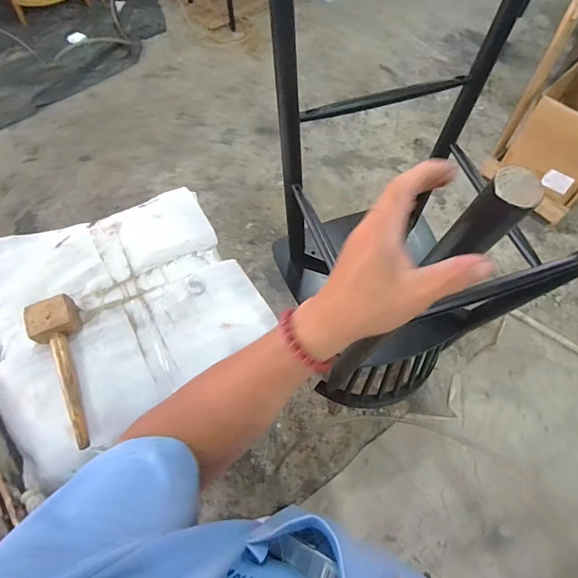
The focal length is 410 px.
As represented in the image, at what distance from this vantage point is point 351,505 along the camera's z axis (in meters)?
1.242

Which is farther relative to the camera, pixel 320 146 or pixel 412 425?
pixel 320 146

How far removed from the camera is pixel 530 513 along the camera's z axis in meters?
1.251

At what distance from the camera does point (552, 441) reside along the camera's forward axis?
1.360 m

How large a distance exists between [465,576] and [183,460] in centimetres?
123.5

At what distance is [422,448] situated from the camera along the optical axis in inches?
52.66

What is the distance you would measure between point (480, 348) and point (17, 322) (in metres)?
1.420

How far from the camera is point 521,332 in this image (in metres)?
1.528

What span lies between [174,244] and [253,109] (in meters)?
1.321

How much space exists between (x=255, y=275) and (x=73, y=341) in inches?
36.04

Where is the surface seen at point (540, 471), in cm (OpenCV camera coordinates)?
(80.7, 58.5, 131.7)

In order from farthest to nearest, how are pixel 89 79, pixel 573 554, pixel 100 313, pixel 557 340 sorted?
pixel 89 79
pixel 557 340
pixel 573 554
pixel 100 313

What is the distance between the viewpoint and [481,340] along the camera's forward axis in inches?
59.69

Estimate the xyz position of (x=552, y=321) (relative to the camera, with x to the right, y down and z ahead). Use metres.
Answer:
(1.014, 0.123, 1.583)

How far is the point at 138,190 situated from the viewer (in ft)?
5.981

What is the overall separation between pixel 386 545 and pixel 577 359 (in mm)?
944

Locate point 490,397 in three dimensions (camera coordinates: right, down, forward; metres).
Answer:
(0.694, 0.373, 1.414)

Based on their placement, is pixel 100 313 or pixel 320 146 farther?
pixel 320 146

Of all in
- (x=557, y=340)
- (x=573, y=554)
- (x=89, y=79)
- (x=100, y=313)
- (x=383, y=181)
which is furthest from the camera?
(x=89, y=79)

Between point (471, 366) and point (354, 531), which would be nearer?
point (354, 531)

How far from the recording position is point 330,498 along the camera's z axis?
126.1 centimetres

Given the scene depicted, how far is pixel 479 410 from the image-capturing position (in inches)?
55.02

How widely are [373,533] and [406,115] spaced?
6.390 feet
